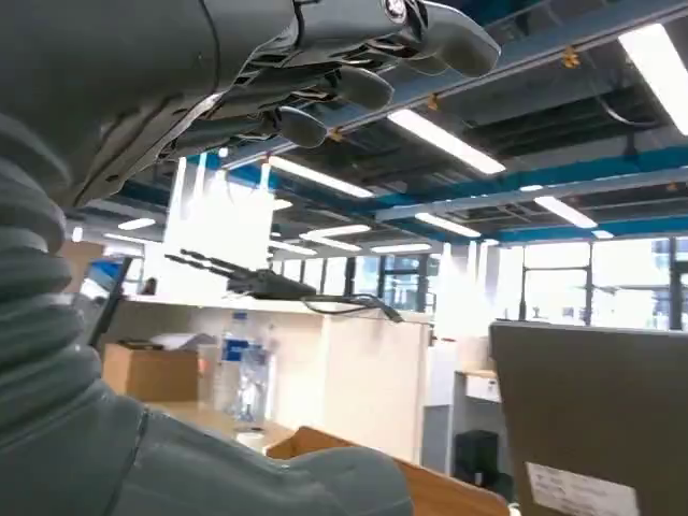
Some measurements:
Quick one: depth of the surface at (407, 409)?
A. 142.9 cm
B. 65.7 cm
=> B.
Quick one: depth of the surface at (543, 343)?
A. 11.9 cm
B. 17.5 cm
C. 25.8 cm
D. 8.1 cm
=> C.
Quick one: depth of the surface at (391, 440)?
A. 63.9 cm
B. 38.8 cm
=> A.
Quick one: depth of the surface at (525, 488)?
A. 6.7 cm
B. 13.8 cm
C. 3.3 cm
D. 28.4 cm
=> D.
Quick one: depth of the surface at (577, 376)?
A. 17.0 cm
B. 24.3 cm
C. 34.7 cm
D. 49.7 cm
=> B.
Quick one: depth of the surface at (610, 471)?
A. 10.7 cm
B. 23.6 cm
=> B.
